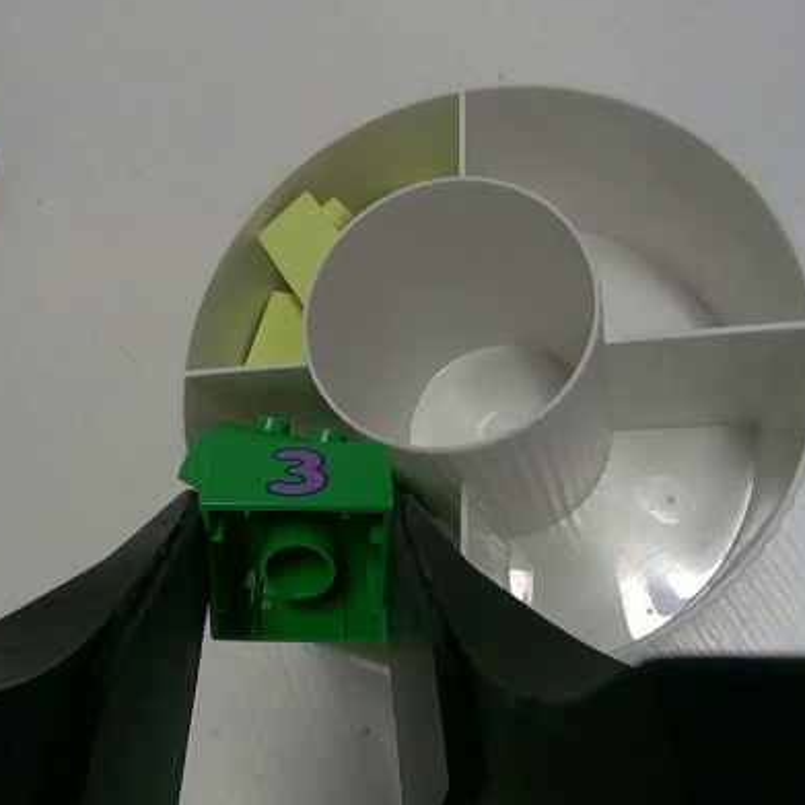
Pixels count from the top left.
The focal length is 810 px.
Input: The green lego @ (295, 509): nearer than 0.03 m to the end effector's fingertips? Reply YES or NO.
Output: YES
